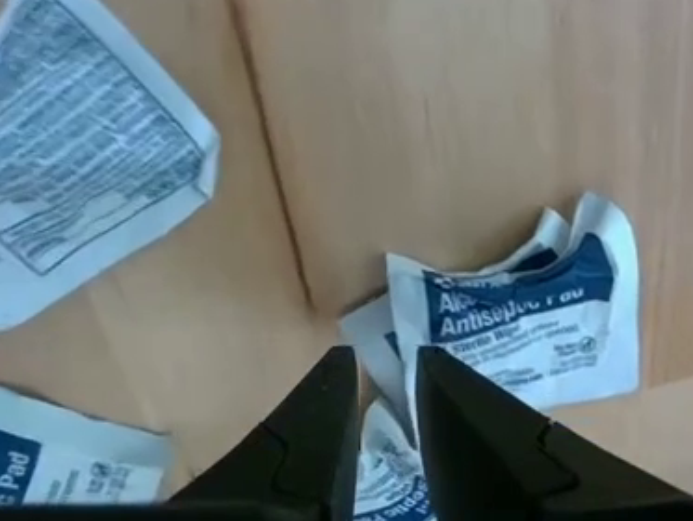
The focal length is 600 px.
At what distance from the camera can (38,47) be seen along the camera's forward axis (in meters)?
0.090

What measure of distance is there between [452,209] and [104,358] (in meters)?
0.071

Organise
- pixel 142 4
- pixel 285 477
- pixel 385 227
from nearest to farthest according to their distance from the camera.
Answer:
1. pixel 285 477
2. pixel 142 4
3. pixel 385 227

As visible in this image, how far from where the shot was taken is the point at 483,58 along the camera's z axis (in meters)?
0.103

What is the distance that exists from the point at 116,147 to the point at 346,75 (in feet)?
0.128

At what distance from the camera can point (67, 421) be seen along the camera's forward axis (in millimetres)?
117

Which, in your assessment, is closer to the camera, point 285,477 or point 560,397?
point 285,477

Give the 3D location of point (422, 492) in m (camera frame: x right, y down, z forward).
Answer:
(0.017, 0.051, 0.133)

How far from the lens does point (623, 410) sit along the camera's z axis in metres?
0.139

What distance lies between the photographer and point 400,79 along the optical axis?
0.102 m

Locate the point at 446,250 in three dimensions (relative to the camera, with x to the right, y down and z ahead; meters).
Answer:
(0.019, -0.002, 0.116)

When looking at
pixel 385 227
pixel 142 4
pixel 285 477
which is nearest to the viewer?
pixel 285 477

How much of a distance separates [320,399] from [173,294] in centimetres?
4.3

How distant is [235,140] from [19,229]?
0.122ft

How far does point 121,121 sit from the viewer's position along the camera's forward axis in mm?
95

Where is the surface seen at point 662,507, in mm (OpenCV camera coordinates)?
(21, 16, 39)

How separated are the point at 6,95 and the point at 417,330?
0.258ft

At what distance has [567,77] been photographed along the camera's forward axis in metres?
0.106

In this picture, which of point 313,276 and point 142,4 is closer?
point 142,4

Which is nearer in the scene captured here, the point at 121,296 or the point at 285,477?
the point at 285,477

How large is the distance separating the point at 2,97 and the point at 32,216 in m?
0.018

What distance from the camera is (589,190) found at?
0.380 ft

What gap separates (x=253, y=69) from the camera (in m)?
0.098
